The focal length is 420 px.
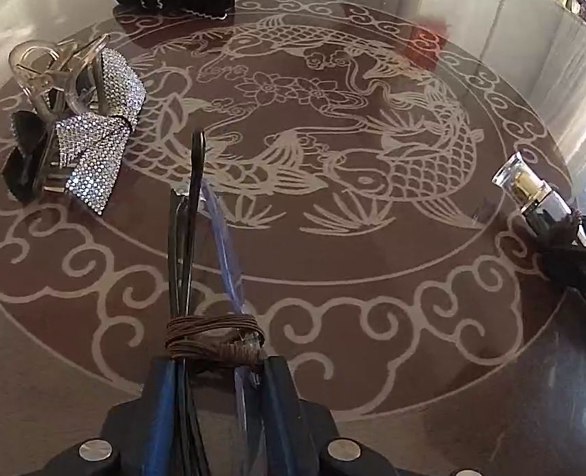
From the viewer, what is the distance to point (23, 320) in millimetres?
126

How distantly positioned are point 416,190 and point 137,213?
0.124 metres

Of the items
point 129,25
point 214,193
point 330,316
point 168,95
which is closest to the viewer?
point 330,316

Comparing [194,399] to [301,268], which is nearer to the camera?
[194,399]

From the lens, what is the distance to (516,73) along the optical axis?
302 millimetres

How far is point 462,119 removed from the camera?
0.238 metres

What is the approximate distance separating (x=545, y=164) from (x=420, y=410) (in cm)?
18.2

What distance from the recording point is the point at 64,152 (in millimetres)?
145

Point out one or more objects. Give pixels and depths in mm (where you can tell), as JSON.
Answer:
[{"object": "round glass table", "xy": [362, 336]}, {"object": "rhinestone bow hair clip", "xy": [94, 130], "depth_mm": 155}]

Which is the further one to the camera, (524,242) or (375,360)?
(524,242)

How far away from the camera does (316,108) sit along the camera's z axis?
8.63 inches

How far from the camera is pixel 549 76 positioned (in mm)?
321

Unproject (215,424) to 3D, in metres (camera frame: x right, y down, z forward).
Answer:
(-0.022, 0.057, 0.118)

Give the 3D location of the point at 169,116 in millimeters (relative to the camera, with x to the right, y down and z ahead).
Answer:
(-60, -62, 200)

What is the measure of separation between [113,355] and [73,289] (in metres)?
0.031

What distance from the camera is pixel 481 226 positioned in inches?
7.28

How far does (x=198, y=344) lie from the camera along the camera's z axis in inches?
4.68

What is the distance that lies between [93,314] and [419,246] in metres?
0.130
